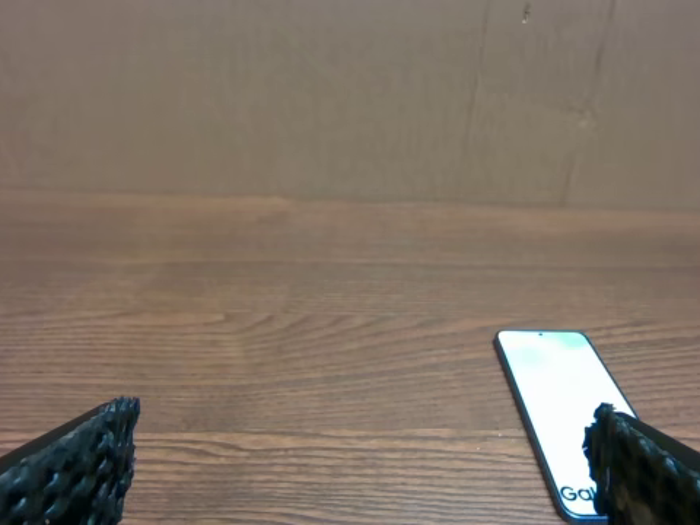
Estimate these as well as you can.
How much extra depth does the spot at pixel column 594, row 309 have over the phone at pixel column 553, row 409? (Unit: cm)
11.1

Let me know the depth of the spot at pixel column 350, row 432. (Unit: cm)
29.9

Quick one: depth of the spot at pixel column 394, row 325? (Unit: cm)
39.3

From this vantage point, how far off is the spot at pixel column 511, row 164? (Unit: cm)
58.8

